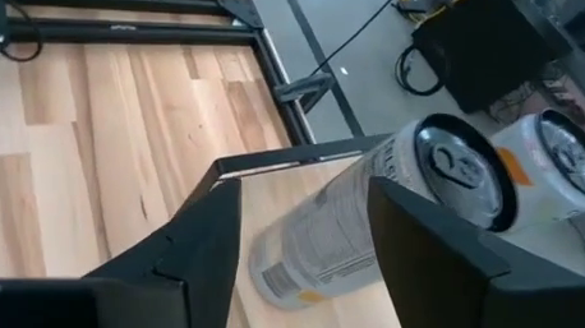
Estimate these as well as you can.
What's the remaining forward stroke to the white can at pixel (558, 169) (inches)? 3.4
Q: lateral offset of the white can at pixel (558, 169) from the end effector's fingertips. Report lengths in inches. right: 5.2
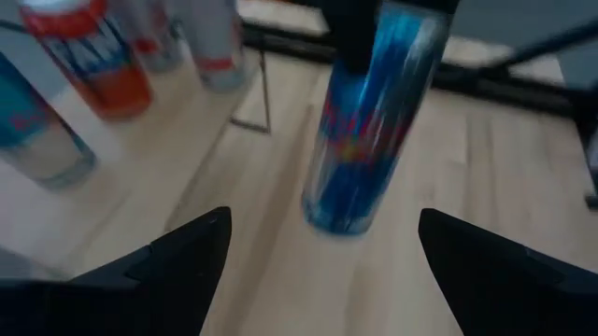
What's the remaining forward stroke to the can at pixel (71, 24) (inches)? 6.2
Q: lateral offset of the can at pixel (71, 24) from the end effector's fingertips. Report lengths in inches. left: 7.4
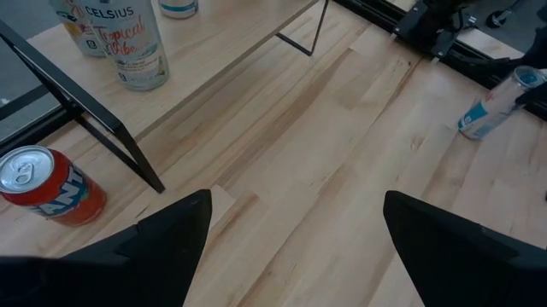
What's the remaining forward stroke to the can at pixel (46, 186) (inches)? 6.0
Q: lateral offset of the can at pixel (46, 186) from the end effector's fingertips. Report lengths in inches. left: 9.6
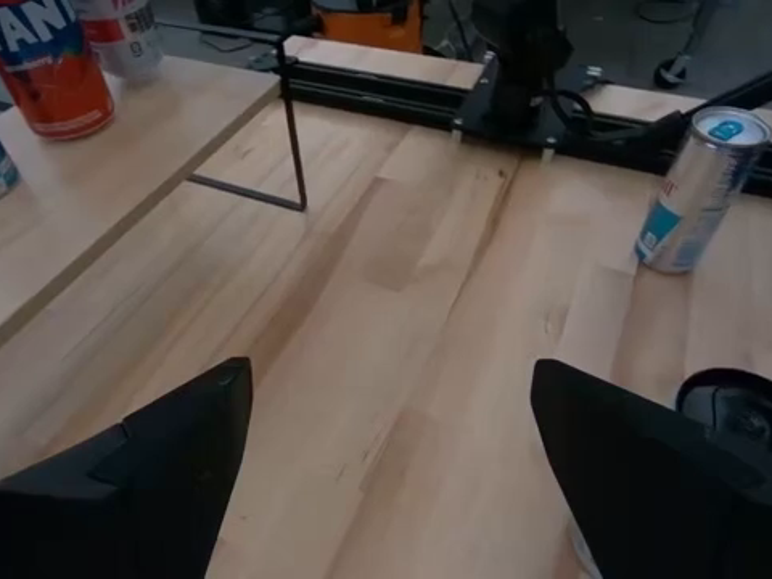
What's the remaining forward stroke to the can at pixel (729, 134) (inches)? 11.8
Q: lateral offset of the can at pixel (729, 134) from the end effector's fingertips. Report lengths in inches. right: 10.6
